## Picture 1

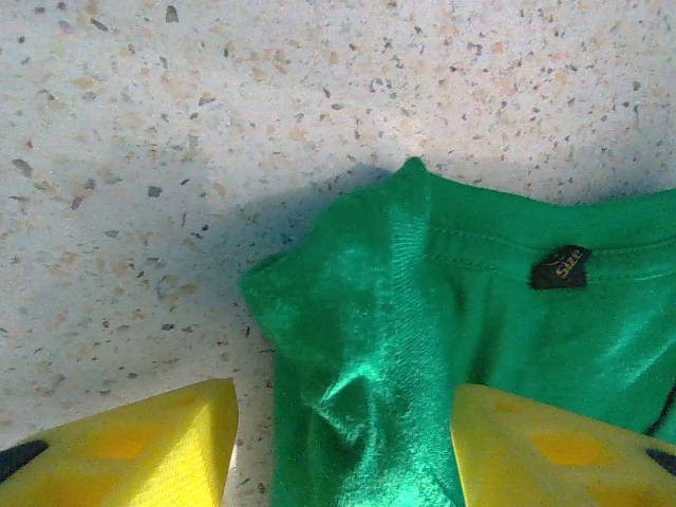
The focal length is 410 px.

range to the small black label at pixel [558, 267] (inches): 5.0
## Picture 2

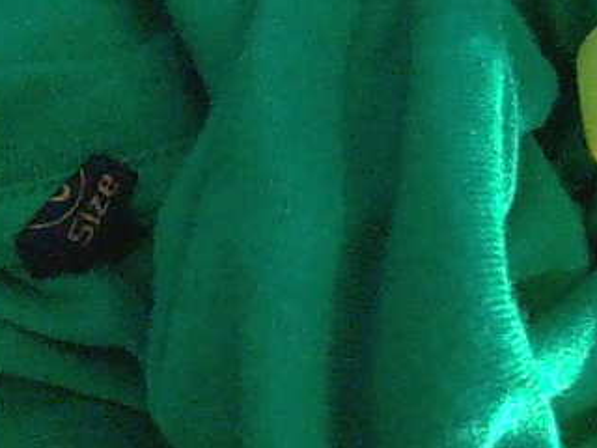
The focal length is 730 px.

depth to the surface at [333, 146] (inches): 2.8
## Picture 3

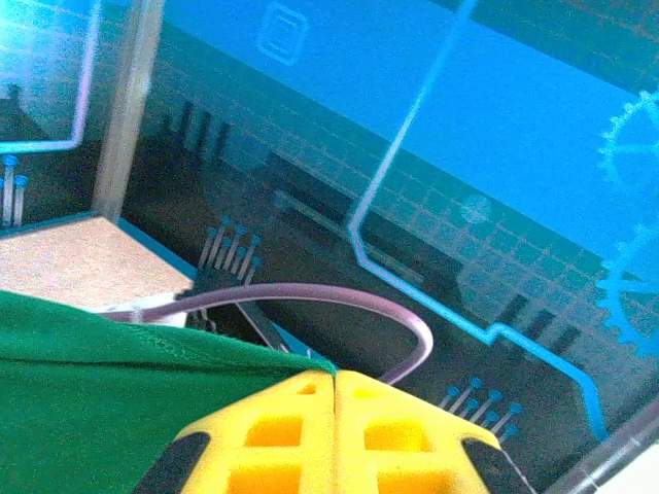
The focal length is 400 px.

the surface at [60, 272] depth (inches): 26.1
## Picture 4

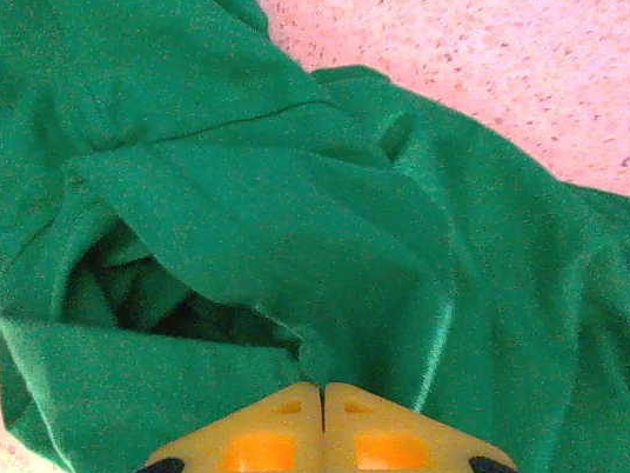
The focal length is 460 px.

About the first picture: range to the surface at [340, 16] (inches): 4.3
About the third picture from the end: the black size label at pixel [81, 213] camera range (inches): 3.9
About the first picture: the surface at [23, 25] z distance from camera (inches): 3.2
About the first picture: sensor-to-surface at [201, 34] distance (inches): 3.8
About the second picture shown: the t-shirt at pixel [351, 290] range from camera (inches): 2.6
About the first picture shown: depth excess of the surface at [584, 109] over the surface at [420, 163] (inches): 1.5
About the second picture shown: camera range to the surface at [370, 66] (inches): 3.0
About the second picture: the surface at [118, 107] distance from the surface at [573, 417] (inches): 3.0
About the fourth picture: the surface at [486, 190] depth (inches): 7.6
